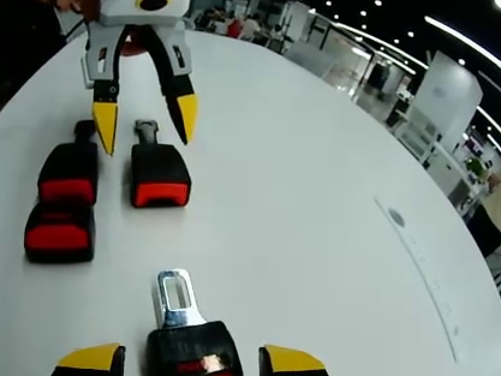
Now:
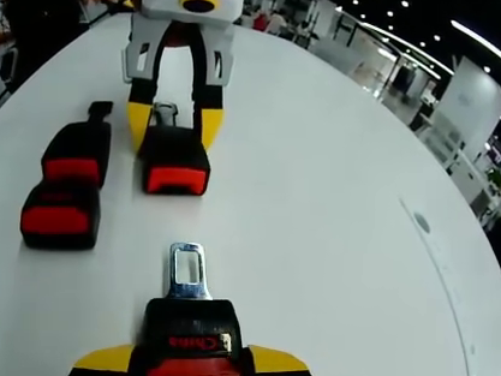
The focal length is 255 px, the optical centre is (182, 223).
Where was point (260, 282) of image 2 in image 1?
[242, 283]
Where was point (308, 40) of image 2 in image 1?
[281, 43]
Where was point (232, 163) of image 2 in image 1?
[211, 175]
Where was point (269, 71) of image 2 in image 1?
[244, 80]
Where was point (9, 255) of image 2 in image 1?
[12, 271]
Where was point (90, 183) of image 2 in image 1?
[85, 202]
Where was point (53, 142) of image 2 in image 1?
[46, 164]
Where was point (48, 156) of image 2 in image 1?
[43, 178]
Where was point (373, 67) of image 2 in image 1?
[347, 67]
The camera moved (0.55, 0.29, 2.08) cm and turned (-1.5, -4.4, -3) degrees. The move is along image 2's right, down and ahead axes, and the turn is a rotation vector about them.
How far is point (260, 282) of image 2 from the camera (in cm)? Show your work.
In image 1: (242, 283)
Lens distortion: small
With the camera's turn undone = (242, 283) rotated by (1.5, 4.4, 3) degrees = (260, 281)
Parallax in y = 281 - 282 = -1 px, too small to triangulate
Depth by eye ≈ 17.1 cm
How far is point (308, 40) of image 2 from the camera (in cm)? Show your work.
In image 1: (281, 43)
Lens distortion: too large to triangulate
Depth by eye ≈ 333.6 cm
